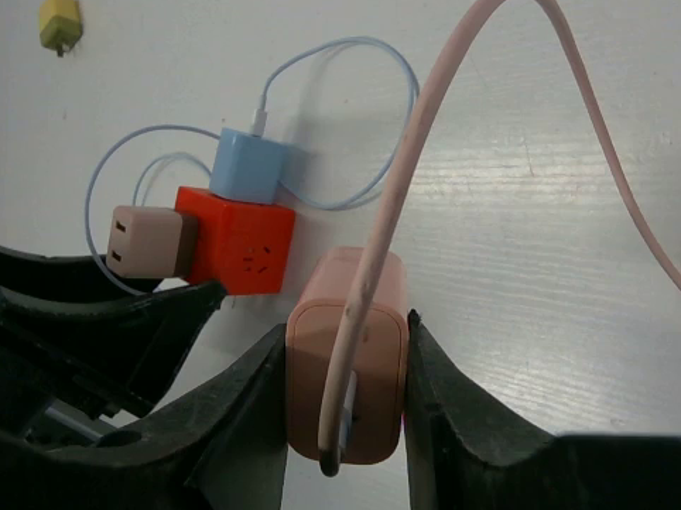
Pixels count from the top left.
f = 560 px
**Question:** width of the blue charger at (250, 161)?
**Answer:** roughly 4.2 cm

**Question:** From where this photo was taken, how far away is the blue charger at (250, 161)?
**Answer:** roughly 35.2 cm

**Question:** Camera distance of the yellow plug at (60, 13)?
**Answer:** roughly 55.1 cm

